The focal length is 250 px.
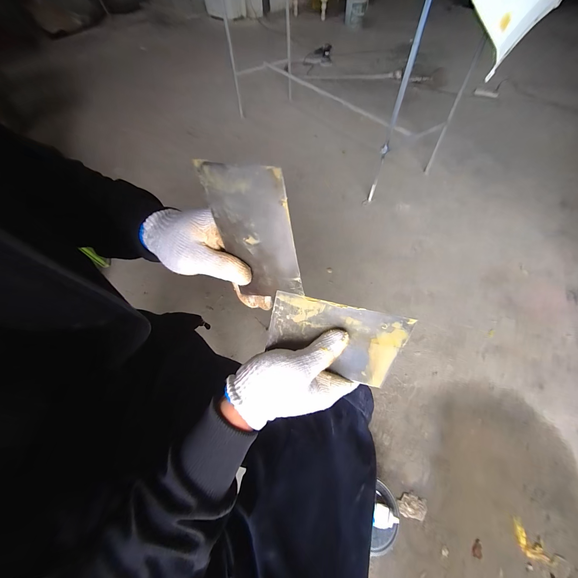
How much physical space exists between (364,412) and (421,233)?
1273 millimetres

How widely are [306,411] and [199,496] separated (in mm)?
113

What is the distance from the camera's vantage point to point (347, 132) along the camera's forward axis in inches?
71.69

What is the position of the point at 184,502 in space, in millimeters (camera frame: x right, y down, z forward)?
(-87, 178, 205)

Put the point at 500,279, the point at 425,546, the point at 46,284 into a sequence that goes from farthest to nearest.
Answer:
the point at 500,279
the point at 425,546
the point at 46,284

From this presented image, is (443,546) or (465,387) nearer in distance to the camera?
(443,546)

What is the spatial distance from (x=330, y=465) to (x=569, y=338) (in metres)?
1.346

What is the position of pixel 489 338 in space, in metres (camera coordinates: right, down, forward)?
(0.850, 0.211, 1.044)

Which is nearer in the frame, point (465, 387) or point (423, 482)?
point (423, 482)

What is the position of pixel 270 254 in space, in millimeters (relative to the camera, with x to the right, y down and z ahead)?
(-17, -33, 233)

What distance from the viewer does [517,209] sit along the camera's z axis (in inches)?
58.74

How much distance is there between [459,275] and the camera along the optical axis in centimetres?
119.9

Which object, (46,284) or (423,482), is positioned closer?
(46,284)

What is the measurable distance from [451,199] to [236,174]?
1795 mm

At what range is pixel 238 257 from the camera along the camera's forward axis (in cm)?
24.7

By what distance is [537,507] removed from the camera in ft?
2.458

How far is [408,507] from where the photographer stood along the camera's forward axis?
0.756 meters

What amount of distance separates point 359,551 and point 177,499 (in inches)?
7.56

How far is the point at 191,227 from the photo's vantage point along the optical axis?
231 millimetres

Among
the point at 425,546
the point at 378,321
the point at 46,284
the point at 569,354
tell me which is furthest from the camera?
the point at 569,354

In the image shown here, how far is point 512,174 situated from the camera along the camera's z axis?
5.263ft

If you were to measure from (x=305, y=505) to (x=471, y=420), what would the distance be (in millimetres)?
926

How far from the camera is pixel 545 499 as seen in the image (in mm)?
758
